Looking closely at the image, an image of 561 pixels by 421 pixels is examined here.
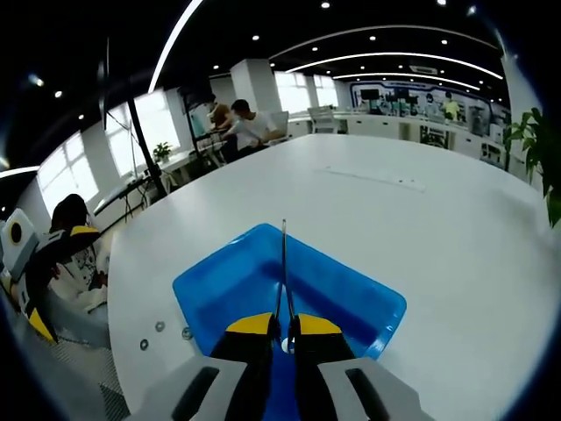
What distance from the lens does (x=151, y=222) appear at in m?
0.428

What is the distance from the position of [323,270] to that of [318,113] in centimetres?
302.1

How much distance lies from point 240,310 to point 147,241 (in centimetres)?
31.4

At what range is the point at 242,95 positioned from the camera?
3.334 metres

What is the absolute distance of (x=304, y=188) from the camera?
0.390 meters

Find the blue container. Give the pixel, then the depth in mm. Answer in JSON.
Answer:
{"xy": [220, 290], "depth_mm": 187}

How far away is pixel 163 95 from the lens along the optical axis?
2735 millimetres

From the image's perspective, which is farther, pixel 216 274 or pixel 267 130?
pixel 267 130

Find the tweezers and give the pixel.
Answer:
(284, 254)

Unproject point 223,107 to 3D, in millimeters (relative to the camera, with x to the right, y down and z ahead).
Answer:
(-781, -1579, 2024)

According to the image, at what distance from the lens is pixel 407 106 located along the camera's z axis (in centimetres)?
328.1

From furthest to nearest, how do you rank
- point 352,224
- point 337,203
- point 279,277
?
1. point 337,203
2. point 352,224
3. point 279,277

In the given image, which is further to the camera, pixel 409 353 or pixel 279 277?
pixel 279 277

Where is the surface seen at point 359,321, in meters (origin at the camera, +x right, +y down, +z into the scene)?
(0.066, 0.082, 0.133)

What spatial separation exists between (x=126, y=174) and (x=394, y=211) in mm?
4417

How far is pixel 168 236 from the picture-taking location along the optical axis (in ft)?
1.106

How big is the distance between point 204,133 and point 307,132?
6.029 feet

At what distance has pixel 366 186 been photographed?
348mm

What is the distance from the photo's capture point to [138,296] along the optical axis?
0.207 meters
